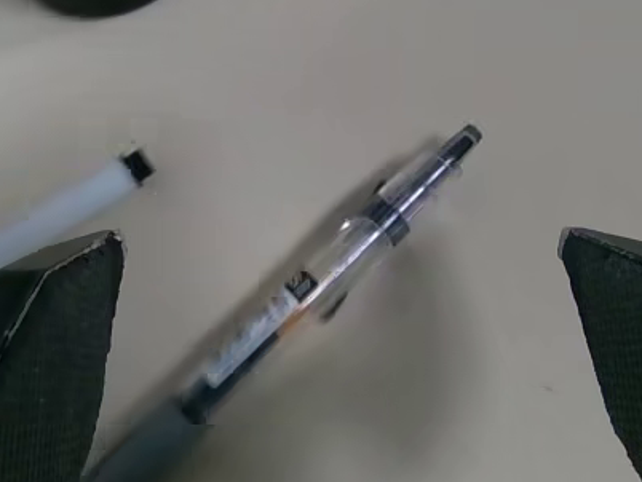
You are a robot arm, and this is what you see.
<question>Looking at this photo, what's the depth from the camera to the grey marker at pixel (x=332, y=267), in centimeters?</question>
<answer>14.2 cm</answer>
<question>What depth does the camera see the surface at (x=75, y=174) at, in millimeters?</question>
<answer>158 mm</answer>
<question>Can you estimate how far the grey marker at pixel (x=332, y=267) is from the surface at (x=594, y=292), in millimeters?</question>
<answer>60 mm</answer>
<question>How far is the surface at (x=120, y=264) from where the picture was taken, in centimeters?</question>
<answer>10.5 cm</answer>
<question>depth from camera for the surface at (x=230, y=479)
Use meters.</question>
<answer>0.130 m</answer>
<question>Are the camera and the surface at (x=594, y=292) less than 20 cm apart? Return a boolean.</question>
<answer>true</answer>
